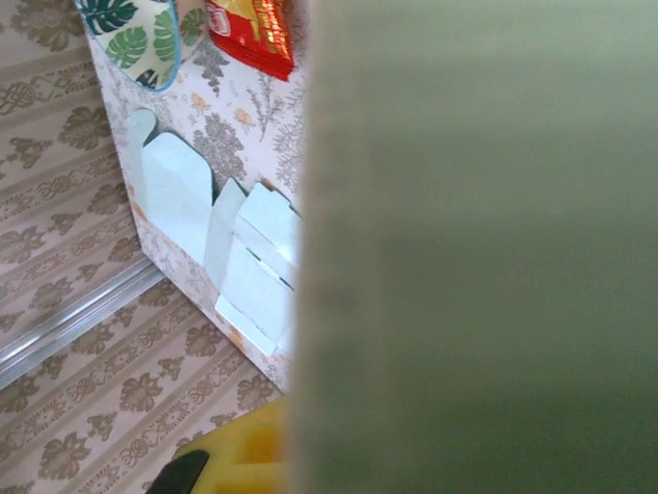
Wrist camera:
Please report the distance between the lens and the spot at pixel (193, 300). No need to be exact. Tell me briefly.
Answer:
The spot at pixel (193, 300) sits about 28 inches away.
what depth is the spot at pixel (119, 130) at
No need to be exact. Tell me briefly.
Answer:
Somewhere near 20 inches.
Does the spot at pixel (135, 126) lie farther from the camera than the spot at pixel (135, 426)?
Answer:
no
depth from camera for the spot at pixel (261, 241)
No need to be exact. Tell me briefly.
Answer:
15 inches, roughly.
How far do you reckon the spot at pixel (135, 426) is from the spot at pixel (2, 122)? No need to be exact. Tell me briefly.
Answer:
roughly 20 inches
